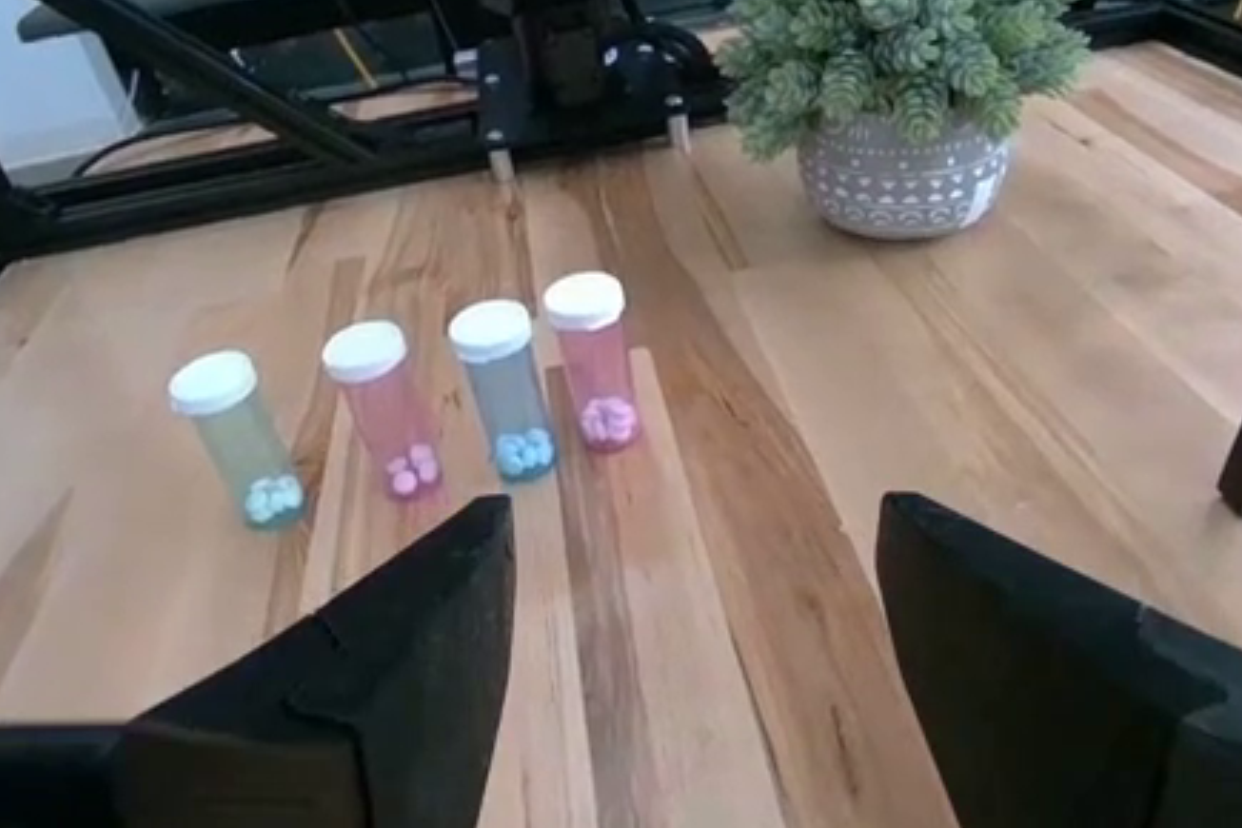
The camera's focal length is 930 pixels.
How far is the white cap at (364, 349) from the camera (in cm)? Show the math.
Real size: about 2.7 cm
Opposite edges: (326, 369), (400, 332)
Apparent size = sqrt((400 - 326)^2 + (369 - 332)^2) = 83 px
Distance from the camera = focal length * real size / apparent size = 930 * 2.7 / 83 = 30.3 cm
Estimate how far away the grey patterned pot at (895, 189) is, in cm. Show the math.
Real size: about 8.5 cm
Opposite edges: (803, 178), (1003, 178)
Apparent size = 1003 - 803 = 200 px
Distance from the camera = focal length * real size / apparent size = 930 * 8.5 / 200 = 39.5 cm
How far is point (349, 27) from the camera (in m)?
0.863
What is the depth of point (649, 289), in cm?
42.2
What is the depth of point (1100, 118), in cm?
49.9
